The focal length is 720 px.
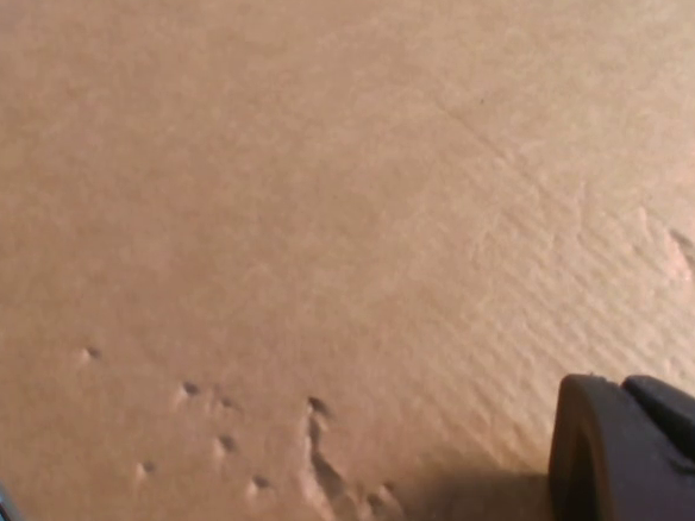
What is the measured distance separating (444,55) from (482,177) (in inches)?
1.52

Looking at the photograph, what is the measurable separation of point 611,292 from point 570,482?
1.94 inches

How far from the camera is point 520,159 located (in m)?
0.16

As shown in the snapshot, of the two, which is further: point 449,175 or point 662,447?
point 449,175

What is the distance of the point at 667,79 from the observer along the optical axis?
185 mm

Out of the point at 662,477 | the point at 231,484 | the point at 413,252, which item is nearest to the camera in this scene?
the point at 662,477

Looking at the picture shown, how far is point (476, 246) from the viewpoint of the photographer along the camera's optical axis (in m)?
0.15

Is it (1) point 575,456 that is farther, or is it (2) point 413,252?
(2) point 413,252

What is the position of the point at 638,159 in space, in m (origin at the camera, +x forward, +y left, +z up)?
(0.166, -0.066, 0.023)

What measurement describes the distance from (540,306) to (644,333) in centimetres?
2.0

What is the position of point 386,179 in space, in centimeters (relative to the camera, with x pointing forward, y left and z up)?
(15.2, -0.8, 1.7)

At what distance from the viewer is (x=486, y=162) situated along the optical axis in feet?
0.52

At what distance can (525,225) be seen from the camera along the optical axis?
151 mm

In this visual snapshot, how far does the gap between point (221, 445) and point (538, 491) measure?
0.05 metres

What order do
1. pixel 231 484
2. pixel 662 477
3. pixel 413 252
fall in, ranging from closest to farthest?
pixel 662 477 → pixel 231 484 → pixel 413 252

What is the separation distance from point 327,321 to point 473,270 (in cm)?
3.2

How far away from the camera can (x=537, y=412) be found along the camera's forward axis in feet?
0.42

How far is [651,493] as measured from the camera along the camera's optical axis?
0.269ft

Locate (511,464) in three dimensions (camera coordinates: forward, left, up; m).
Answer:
(0.122, -0.028, -0.034)

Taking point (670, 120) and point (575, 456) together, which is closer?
point (575, 456)

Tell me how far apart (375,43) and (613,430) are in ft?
0.37

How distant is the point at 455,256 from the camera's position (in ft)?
0.47

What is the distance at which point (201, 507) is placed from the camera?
111 mm
